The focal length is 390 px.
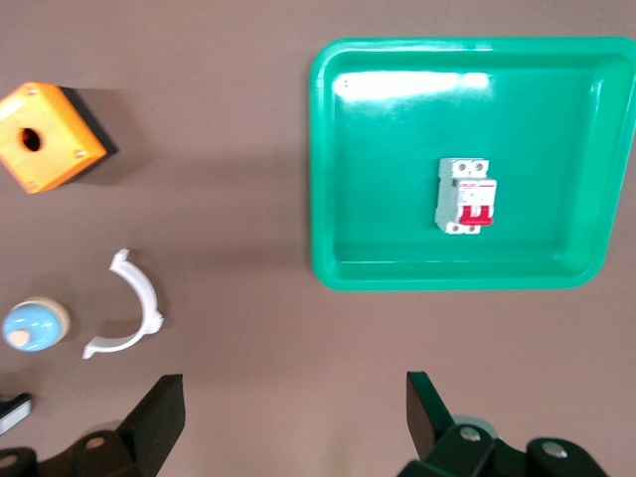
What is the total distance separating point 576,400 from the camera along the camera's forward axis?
52.3 cm

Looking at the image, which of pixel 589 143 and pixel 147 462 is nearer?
pixel 147 462

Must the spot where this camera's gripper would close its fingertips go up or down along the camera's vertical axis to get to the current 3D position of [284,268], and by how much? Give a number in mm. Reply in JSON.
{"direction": "up", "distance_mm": 25}

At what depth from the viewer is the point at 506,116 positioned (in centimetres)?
41.1

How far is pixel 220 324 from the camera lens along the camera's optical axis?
1.583 feet

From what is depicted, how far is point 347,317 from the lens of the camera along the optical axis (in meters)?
0.481

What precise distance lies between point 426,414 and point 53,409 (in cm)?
59.1

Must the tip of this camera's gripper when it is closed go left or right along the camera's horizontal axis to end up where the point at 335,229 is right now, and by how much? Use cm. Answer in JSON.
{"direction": "right", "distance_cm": 2.8}

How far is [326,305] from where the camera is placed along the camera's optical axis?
0.476m

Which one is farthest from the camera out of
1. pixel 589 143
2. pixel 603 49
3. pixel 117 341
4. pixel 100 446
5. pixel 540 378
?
pixel 540 378

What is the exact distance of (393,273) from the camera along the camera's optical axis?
1.460 ft

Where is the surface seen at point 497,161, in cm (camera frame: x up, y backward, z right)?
(8.7, -42.5, 19.7)

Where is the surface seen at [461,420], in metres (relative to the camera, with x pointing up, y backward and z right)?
(-0.252, -0.532, 0.196)

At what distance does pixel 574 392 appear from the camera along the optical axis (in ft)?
1.704

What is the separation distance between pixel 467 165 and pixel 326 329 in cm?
25.5

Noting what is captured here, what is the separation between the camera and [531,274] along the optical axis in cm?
44.1

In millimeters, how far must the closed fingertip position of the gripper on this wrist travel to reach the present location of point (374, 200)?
302

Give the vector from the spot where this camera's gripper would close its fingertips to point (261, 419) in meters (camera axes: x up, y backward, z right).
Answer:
(-0.188, -0.364, -0.070)

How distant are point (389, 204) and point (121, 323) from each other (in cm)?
36.1

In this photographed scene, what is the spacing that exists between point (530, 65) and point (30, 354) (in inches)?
26.86

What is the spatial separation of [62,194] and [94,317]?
15.6 centimetres

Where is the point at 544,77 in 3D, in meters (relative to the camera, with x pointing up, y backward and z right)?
(0.171, -0.398, 0.234)

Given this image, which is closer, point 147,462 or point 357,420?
point 147,462

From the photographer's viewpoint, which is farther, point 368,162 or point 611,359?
point 611,359

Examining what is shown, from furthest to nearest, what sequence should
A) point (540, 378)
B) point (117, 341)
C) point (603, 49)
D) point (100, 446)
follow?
point (540, 378) → point (117, 341) → point (603, 49) → point (100, 446)

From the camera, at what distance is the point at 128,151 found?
0.417 metres

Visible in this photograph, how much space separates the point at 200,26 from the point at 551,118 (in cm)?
37.9
